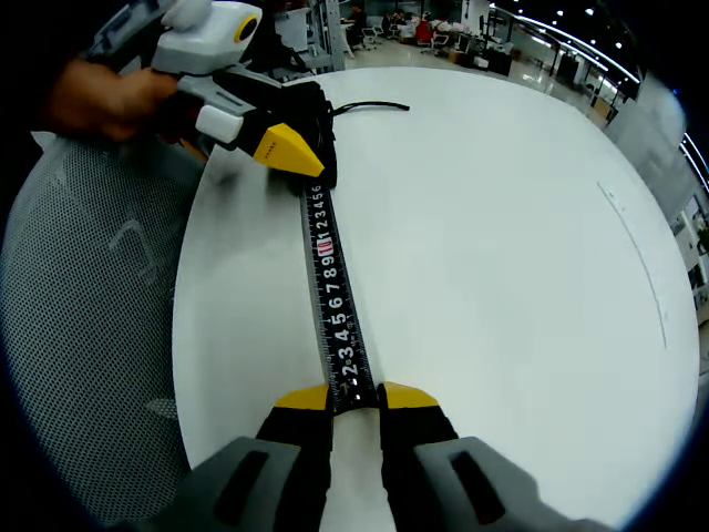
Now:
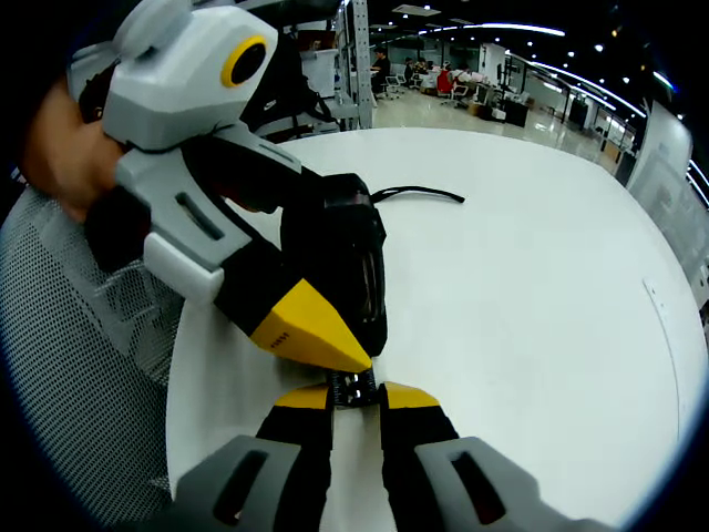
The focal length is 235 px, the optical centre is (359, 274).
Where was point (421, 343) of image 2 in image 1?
[367, 182]
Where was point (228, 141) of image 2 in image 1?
[233, 73]
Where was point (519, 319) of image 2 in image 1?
[448, 173]
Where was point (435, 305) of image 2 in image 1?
[379, 163]
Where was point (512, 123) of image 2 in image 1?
[495, 72]
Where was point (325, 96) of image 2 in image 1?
[299, 51]
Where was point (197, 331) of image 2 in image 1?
[206, 208]
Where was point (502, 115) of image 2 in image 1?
[484, 63]
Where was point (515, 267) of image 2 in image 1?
[448, 146]
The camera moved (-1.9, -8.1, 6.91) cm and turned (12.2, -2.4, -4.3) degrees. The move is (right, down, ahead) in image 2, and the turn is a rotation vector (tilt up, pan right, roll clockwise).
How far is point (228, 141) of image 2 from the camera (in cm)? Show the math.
Match in image 1: (233, 73)
Lens distortion: too large to triangulate
Depth ≈ 10.1 cm
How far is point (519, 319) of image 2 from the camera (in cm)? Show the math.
Match in image 1: (448, 173)
Lens distortion: too large to triangulate
Depth ≈ 14.5 cm
